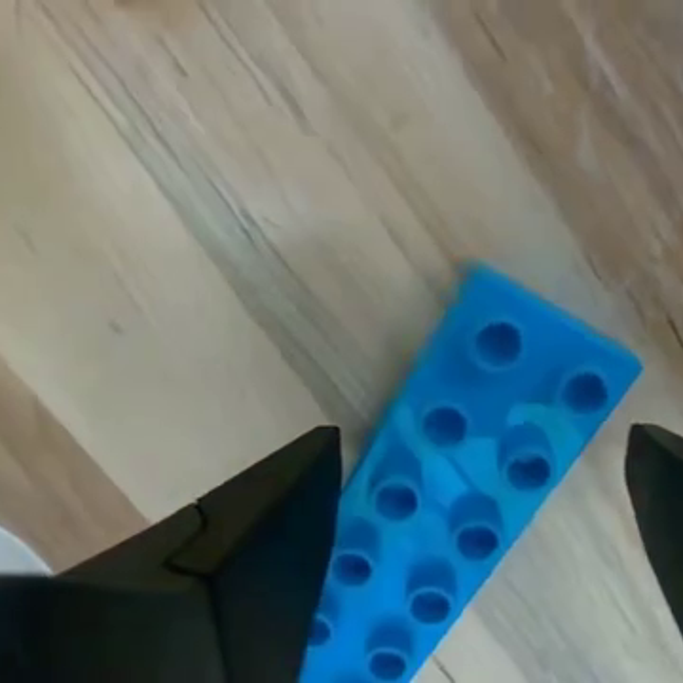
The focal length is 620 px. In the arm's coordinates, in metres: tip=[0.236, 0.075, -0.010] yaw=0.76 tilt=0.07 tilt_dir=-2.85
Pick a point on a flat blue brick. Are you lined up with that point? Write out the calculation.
Flat blue brick: pixel (471, 503)
Spot straight below the gripper: (493, 454)
Offset right in the picture ≈ -0.004 m
Offset up in the picture ≈ -0.006 m
Picture right, in the arm's axes = (cos(yaw), sin(yaw)) = (cos(0.76), sin(0.76)) = (0.725, 0.689)
Picture up, in the arm's axes = (-sin(yaw), cos(yaw)) = (-0.689, 0.725)
Move = offset right · picture right + offset up · picture up = -0.004 · (0.725, 0.689) + (-0.006) · (-0.689, 0.725) = (0.001, -0.007) m
New position = tip + move = (0.236, 0.075) + (0.001, -0.007) = (0.237, 0.068) m
Length of the move = √(0.001² + (-0.007)²) = 0.007 m
Lined up (within 0.02 m)? 0.007 < 0.02, so yes
